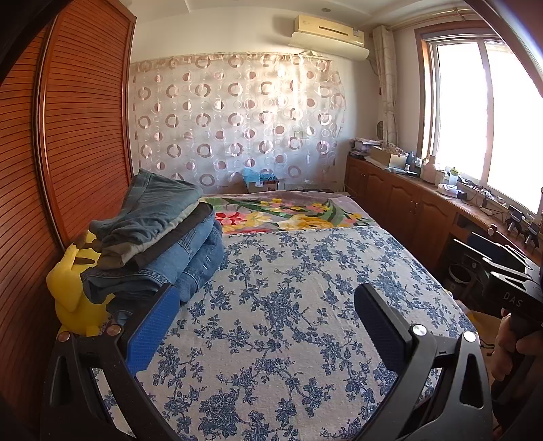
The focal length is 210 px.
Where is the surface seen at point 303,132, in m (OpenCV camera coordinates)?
(0.387, -1.001, 2.009)

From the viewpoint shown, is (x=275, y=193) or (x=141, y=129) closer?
(x=275, y=193)

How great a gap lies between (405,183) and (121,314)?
184.2cm

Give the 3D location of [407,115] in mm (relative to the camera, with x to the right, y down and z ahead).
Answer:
(1438, -1150, 1556)

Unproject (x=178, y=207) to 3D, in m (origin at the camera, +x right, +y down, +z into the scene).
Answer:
(-0.141, -0.033, 0.314)

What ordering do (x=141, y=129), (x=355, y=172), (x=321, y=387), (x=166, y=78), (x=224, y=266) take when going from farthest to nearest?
1. (x=355, y=172)
2. (x=141, y=129)
3. (x=166, y=78)
4. (x=224, y=266)
5. (x=321, y=387)

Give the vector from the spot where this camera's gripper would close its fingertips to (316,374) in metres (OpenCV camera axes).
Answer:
(0.064, 0.154, 0.087)

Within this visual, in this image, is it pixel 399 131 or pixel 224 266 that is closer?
pixel 224 266

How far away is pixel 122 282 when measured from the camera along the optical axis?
0.721 ft

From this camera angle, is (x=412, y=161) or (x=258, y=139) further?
(x=258, y=139)

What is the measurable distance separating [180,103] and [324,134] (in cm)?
153.1

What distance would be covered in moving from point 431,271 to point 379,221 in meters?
0.727

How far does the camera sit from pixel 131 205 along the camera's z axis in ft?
1.058

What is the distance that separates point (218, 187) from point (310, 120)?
120.7 centimetres

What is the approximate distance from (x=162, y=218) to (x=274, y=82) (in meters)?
2.066

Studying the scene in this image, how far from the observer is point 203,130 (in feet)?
6.108

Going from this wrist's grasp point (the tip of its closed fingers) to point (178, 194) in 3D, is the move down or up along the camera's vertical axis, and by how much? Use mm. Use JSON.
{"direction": "up", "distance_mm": 95}

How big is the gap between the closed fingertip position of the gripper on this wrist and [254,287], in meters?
0.245

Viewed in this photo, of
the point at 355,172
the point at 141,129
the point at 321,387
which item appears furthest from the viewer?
the point at 355,172

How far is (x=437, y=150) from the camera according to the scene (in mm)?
1392

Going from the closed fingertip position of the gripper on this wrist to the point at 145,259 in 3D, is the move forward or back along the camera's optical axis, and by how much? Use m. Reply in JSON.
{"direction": "forward", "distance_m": 0.097}

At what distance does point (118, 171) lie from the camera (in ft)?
3.111

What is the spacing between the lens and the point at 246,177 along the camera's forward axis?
6.844 feet

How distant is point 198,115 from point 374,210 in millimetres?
1950

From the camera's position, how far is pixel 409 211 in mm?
1377

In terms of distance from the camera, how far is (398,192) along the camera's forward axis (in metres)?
1.494

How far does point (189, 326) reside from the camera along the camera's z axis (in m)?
0.279
